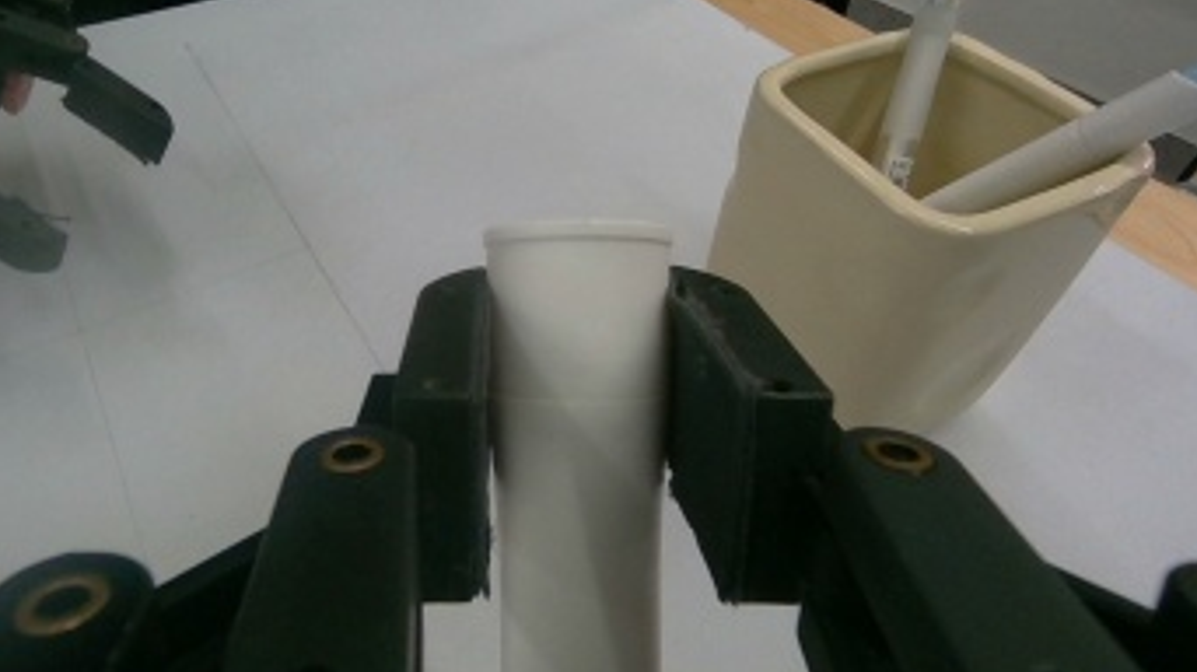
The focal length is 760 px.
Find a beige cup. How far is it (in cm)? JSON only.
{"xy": [911, 292], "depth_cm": 18.5}
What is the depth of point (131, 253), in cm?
31.9
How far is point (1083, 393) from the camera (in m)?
0.27
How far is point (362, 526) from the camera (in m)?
0.06
